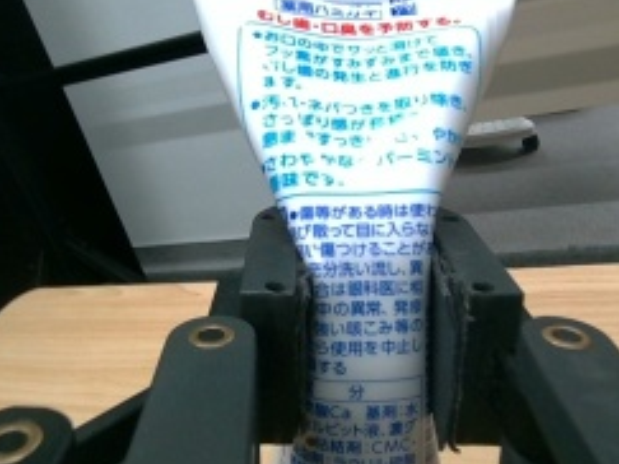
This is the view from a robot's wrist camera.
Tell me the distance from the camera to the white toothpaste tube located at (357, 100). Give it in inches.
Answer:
3.5
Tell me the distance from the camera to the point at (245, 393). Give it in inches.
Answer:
2.4
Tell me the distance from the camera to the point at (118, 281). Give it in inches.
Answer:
57.4
